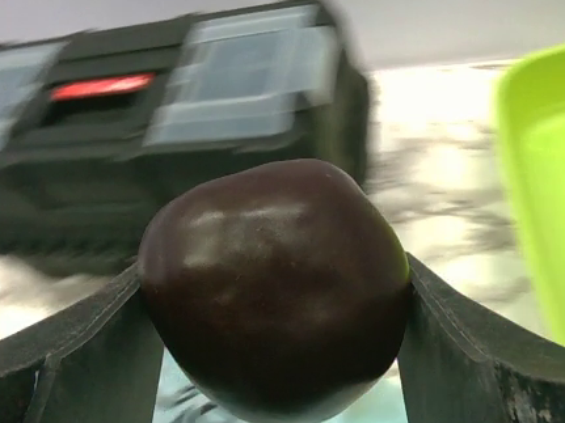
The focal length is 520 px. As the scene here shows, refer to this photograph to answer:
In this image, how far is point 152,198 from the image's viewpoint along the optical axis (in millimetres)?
404

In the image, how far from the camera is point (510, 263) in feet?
1.499

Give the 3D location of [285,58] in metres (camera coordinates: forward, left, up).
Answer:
(0.384, -0.002, 0.115)

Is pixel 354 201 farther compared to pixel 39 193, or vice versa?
pixel 39 193

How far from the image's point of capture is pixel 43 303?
23.57 inches

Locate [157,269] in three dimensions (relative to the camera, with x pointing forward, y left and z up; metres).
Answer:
(0.113, 0.027, -0.012)

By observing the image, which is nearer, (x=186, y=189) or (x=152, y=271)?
(x=152, y=271)

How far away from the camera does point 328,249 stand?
0.104 m

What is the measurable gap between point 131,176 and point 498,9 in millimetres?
438

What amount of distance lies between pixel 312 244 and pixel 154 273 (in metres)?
0.036

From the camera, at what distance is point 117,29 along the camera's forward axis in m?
0.484

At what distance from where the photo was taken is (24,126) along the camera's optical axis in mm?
439

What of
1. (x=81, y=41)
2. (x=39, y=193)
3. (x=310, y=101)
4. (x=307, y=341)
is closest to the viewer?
(x=307, y=341)

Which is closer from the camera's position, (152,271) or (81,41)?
(152,271)

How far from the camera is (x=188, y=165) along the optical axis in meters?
0.369

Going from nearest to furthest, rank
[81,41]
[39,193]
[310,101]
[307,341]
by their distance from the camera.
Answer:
[307,341], [310,101], [39,193], [81,41]

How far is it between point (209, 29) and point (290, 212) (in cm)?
37.4

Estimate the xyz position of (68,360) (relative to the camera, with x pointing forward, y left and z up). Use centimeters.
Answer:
(8.3, 3.4, -2.4)

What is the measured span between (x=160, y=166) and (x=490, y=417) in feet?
1.092

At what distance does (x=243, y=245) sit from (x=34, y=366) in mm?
43

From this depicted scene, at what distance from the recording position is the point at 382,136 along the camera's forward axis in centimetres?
58.6

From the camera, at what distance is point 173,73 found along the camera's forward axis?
418mm

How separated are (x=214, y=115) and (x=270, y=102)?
0.140ft
